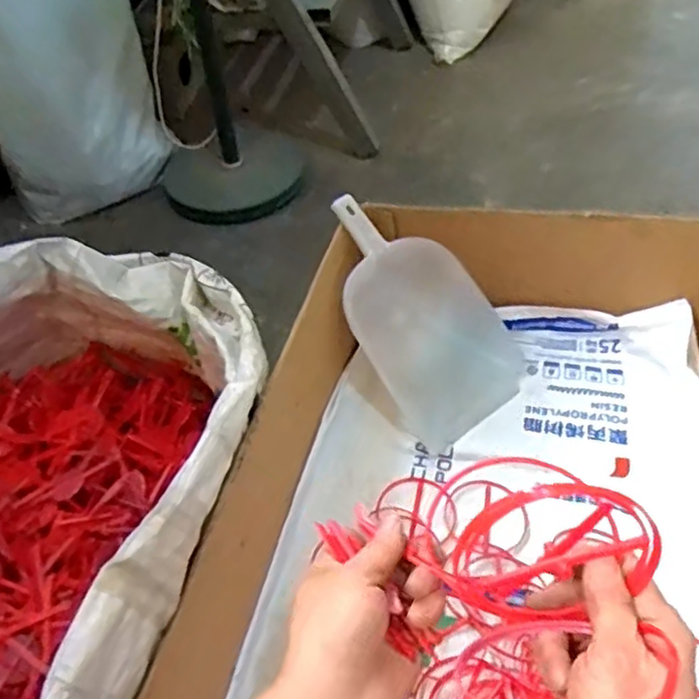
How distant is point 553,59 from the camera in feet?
5.296

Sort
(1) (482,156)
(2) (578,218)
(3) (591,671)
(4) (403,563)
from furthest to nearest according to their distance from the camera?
(1) (482,156) → (2) (578,218) → (4) (403,563) → (3) (591,671)

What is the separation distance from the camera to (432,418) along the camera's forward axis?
824mm

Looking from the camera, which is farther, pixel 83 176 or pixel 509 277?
pixel 83 176

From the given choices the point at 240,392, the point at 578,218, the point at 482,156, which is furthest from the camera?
the point at 482,156

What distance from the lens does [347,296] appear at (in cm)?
78.9

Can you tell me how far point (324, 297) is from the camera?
2.559 ft

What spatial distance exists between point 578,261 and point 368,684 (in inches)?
24.22

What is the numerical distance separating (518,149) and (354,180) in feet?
1.218

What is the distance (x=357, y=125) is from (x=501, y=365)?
72.6cm

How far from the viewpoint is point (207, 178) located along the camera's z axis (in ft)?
4.305

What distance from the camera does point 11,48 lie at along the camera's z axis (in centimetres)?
108.9

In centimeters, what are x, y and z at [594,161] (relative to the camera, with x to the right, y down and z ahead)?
(50.3, -39.0, 139.0)

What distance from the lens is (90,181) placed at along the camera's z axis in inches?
49.58

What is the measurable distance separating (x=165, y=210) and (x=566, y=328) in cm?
78.9

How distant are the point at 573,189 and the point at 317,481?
0.894 m

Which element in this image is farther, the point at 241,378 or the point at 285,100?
the point at 285,100

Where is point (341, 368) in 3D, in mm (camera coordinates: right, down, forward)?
(-12, 24, 863)

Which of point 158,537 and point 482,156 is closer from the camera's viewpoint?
point 158,537

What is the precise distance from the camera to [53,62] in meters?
1.123

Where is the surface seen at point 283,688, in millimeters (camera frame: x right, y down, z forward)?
(-32, 160, 321)

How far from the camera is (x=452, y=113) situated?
58.74 inches

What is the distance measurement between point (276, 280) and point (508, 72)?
826 mm
